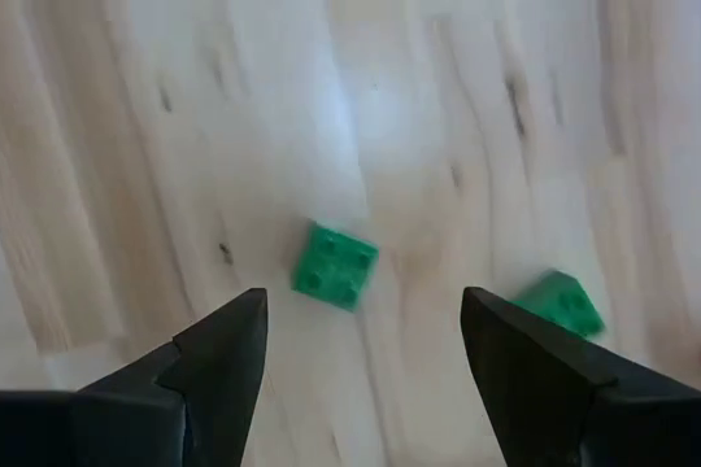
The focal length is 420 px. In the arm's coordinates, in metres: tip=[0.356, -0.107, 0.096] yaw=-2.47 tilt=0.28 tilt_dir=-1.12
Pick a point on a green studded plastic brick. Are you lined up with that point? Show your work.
Green studded plastic brick: at (338, 260)
Going straight down, the gripper lands at: (334, 261)
Offset right in the image ≈ 0.002 m
Offset up in the image ≈ 0.001 m
Image right, in the arm's axes = (cos(yaw), sin(yaw)) = (cos(-2.47), sin(-2.47)) = (-0.783, -0.622)
Image up, in the arm's axes = (-sin(yaw), cos(yaw)) = (0.622, -0.783)
Move = offset right × image right + offset up × image up = 0.002 × (-0.783, -0.622) + 0.001 × (0.622, -0.783) = (-0.001, -0.002) m
New position = tip + move = (0.356, -0.107) + (-0.001, -0.002) = (0.355, -0.109) m
Length of the move = √((-0.001)² + (-0.002)²) = 0.002 m
Lined up (within 0.02 m)? 0.002 < 0.02, so yes
